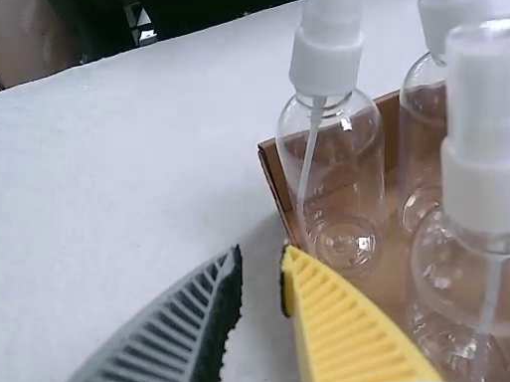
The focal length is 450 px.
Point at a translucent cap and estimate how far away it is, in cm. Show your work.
Location: (498, 150)
Endpoints: (498, 20), (498, 232)
Size in pixels = 232 - 20 = 212 px
Physical size ≈ 4.4 cm
Depth = focal length × physical size / size in pixels = 450 × 4.4 / 212 = 9.3 cm
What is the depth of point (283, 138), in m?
0.168
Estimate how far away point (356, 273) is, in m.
0.224
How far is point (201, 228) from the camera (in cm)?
25.9
